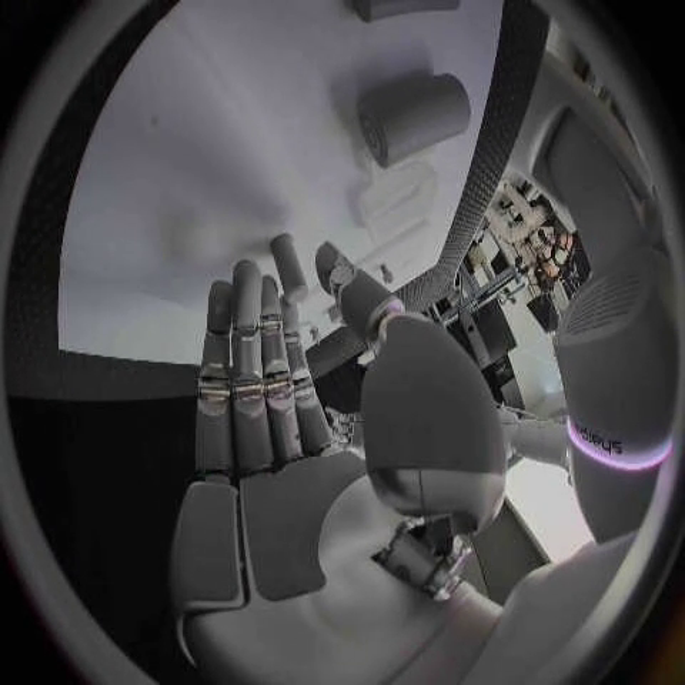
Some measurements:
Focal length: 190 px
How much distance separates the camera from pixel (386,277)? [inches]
Roughly 9.0 in.
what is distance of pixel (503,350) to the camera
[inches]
Roughly 38.7 in.
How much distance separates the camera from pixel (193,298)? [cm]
Roughly 12.6 cm.
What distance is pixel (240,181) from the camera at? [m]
Roughly 0.082 m.
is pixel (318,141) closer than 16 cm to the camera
Yes.
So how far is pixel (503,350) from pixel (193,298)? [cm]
Roughly 148.3 cm.
